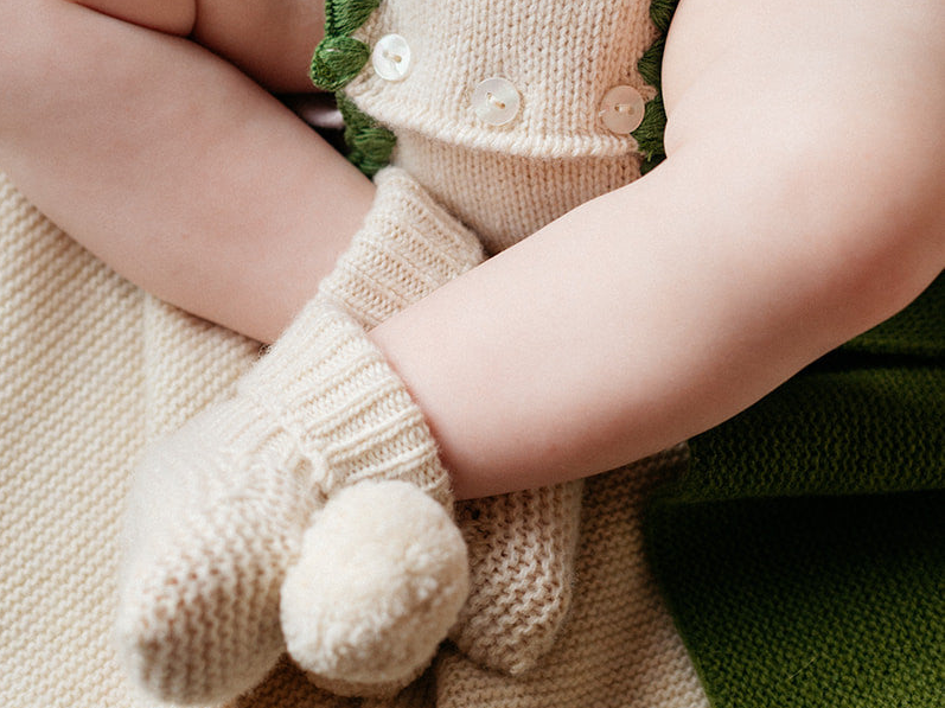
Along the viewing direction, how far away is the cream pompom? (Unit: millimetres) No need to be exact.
415 mm
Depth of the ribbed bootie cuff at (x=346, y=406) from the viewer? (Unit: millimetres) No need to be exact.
452 mm
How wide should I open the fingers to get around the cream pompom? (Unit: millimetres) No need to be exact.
50 mm
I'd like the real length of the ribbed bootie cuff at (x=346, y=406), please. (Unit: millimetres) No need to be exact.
59 mm
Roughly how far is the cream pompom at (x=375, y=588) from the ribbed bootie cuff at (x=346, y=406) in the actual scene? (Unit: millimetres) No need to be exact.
53 mm
